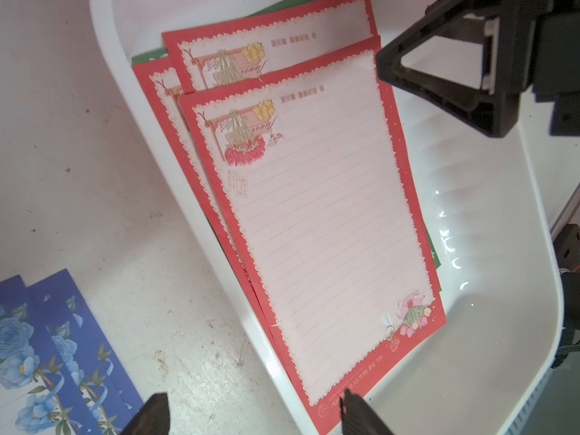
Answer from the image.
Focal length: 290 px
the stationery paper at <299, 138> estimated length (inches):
9.9
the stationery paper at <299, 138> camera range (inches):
8.6
